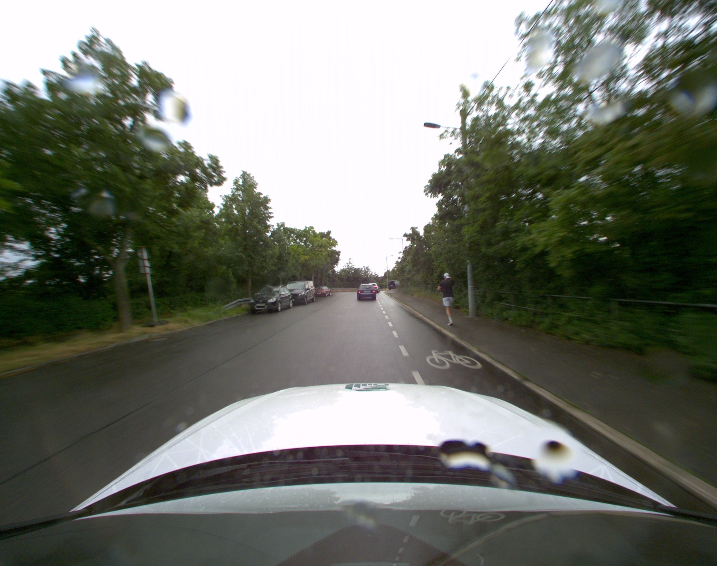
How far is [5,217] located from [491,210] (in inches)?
480

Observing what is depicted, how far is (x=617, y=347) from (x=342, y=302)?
17.5 metres

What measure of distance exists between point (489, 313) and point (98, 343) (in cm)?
1239

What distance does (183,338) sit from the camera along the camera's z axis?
27.8 ft

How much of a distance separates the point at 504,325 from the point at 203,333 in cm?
1017

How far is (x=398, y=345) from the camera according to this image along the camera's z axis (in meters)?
6.69

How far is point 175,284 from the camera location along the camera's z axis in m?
16.5

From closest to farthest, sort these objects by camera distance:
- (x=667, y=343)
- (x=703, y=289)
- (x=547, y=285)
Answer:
(x=703, y=289)
(x=667, y=343)
(x=547, y=285)

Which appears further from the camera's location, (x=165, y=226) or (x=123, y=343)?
(x=165, y=226)

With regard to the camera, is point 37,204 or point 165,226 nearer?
point 37,204

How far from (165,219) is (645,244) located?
48.5ft

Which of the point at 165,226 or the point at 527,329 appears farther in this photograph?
the point at 165,226

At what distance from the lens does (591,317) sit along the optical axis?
19.5ft

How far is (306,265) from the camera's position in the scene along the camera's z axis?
1325 inches

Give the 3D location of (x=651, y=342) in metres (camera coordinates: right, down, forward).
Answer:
(5.00, 1.05, 4.66)

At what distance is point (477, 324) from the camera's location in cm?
925

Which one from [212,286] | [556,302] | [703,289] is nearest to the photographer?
[703,289]

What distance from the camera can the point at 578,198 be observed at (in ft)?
17.3

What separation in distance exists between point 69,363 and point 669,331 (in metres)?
11.7

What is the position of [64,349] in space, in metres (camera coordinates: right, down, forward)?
(-7.15, 1.61, 6.41)

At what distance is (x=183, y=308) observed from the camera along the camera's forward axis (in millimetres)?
16417

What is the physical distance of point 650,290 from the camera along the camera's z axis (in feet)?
15.7

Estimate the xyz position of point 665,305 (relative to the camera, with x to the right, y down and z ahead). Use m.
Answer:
(5.59, 0.45, 4.97)
